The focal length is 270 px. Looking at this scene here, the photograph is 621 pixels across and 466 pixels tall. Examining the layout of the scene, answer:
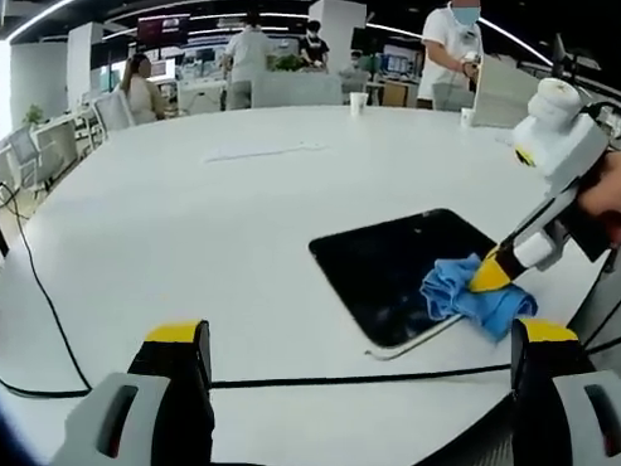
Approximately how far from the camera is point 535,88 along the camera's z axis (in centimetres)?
101.2

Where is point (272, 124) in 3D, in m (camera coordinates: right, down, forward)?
(-0.136, -0.357, 0.834)

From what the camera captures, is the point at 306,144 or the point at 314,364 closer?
the point at 314,364

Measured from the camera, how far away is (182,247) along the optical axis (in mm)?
315

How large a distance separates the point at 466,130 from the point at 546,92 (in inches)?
39.47

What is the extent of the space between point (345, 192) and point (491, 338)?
314 millimetres

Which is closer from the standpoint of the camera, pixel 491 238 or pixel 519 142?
pixel 519 142

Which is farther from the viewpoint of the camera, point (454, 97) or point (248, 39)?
point (248, 39)

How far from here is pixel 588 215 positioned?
113mm

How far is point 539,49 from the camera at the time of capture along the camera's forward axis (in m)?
2.738

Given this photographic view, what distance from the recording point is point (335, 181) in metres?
0.467

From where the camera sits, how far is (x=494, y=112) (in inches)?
40.25

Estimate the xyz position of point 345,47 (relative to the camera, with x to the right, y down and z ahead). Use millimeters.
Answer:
(477, -3237, 3827)

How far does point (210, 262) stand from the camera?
0.965ft

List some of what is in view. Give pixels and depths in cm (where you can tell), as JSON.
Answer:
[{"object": "paper cup", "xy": [358, 102], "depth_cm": 96.6}, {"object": "white round table", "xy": [197, 231], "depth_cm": 34.4}, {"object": "dark rectangular mirror", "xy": [397, 268]}, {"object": "blue cleaning cloth", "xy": [472, 296], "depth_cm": 20.9}, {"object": "black cable", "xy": [321, 382]}, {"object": "thin strip", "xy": [265, 150], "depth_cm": 60.8}]

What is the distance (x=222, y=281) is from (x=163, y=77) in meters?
2.896

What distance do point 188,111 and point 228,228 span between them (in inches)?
115.50

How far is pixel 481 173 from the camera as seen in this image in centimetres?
52.5
